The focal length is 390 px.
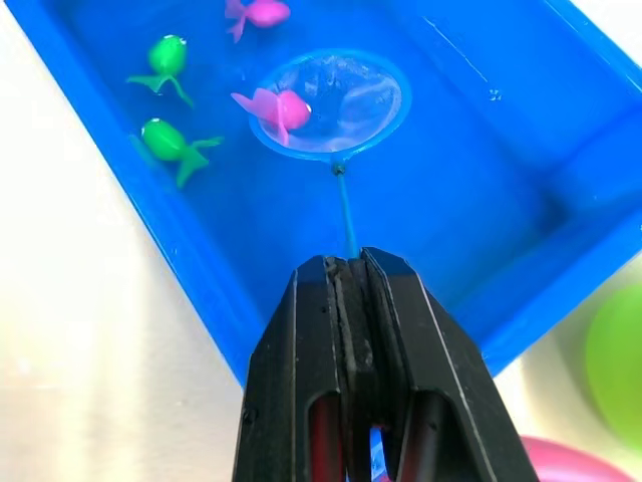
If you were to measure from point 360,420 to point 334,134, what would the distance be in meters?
0.140

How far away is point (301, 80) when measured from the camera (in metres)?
0.189

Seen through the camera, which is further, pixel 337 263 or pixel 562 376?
pixel 562 376

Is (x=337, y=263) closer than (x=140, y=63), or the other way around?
(x=337, y=263)

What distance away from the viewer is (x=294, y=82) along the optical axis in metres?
0.190

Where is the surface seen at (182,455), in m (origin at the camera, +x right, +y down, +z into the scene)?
(-0.062, 0.097, 0.172)

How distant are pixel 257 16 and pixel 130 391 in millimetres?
204

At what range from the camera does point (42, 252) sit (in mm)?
195

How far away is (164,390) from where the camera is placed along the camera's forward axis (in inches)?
7.08

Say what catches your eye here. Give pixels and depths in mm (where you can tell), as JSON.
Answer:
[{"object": "net", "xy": [331, 105]}, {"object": "pink fish", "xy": [272, 105], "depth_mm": 181}]

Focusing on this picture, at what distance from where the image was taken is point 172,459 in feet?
0.564

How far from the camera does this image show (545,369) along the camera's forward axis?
7.38 inches

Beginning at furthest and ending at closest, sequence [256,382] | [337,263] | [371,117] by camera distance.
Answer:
[371,117]
[337,263]
[256,382]

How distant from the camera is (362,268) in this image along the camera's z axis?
0.270 ft

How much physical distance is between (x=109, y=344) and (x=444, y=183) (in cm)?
18.4

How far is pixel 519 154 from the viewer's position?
21.0cm

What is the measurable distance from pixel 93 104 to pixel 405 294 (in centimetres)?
14.2

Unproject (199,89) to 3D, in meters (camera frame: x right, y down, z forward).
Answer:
(-0.066, -0.080, 0.211)
